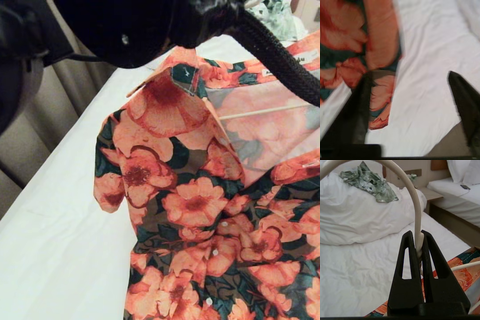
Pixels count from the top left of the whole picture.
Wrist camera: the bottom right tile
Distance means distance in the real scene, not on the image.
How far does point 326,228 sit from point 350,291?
44.7cm

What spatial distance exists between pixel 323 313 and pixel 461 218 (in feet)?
5.18

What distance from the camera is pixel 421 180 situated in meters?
1.97

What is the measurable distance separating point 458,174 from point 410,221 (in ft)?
4.03

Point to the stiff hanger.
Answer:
(417, 215)

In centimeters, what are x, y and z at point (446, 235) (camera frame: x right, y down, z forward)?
(30.7, -3.0, 93.8)

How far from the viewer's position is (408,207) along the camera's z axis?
104.8 centimetres

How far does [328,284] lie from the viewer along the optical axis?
689 millimetres

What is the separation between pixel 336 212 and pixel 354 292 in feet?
1.59

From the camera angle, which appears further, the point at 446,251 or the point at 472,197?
the point at 472,197

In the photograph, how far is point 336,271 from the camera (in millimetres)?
751

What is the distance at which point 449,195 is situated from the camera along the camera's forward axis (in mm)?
1668

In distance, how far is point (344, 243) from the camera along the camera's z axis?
0.91 m

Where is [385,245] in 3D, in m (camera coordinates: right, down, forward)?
(-0.086, 0.036, 0.899)

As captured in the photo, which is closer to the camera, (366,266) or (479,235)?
(366,266)

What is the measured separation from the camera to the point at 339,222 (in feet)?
2.88

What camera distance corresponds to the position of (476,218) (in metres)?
1.45

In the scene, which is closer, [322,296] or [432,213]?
[322,296]
